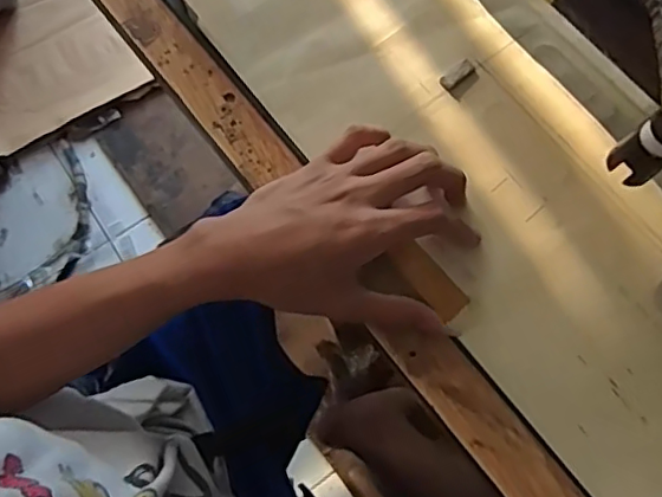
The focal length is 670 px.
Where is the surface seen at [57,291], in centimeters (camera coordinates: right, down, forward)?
(-17.2, 2.5, 42.6)

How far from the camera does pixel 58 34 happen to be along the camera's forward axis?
1.406m

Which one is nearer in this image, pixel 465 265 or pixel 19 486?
pixel 19 486

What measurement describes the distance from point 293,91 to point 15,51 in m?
1.210

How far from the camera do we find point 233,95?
1.447 ft

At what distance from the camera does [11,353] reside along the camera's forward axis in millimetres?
420

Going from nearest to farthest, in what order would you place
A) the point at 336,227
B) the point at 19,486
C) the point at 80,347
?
the point at 19,486 < the point at 336,227 < the point at 80,347

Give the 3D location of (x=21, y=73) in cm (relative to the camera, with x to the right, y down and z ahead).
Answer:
(-67.0, -38.2, 141.7)

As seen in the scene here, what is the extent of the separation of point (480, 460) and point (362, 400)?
1.568 ft

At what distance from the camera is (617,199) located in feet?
1.381

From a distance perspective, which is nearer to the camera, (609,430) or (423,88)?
(609,430)

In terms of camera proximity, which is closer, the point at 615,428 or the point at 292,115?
the point at 615,428

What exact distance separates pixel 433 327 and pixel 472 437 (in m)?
0.064

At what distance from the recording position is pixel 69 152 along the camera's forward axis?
4.396 feet

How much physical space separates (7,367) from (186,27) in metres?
0.248

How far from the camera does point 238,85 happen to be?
1.450ft

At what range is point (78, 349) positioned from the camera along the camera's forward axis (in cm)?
41.7

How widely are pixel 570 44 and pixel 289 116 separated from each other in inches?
7.96

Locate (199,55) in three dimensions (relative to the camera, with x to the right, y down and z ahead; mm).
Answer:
(-91, -134, 449)

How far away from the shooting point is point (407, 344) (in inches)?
15.75

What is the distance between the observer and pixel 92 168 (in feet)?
4.406

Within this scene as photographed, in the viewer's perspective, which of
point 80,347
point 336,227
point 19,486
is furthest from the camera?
point 80,347

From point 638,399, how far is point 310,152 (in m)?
0.241
